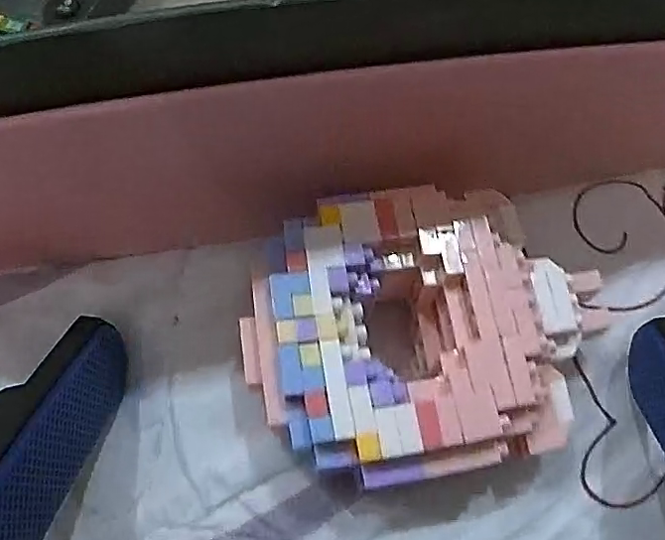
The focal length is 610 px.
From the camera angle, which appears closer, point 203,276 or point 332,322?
point 332,322

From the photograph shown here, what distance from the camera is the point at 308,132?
0.305 ft

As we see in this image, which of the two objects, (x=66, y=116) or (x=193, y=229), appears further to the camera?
(x=193, y=229)

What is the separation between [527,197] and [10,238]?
0.107 meters

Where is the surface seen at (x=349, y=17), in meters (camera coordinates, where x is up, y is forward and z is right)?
(0.033, 0.076, 0.002)

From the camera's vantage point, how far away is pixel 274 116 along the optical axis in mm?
88

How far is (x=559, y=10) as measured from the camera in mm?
81

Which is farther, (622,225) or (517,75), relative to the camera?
(622,225)

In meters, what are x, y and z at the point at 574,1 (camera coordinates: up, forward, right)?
(0.039, 0.080, 0.036)

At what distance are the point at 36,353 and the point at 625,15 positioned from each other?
122 mm

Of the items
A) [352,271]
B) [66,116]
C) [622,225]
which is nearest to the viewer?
[66,116]

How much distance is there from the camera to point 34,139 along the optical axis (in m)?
0.082

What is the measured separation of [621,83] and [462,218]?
1.51 inches

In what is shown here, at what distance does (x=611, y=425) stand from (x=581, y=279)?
1.22 inches

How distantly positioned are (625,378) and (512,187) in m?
0.047

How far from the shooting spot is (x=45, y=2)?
125mm

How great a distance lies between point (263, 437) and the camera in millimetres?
108

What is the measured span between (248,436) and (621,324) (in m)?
0.078

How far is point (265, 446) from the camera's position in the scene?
10.8 cm

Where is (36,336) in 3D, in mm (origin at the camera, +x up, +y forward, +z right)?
(-15, 111, -58)

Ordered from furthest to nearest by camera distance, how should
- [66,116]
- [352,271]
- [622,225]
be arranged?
[622,225]
[352,271]
[66,116]

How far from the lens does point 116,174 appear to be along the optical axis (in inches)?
3.68

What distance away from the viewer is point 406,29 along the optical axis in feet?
0.260
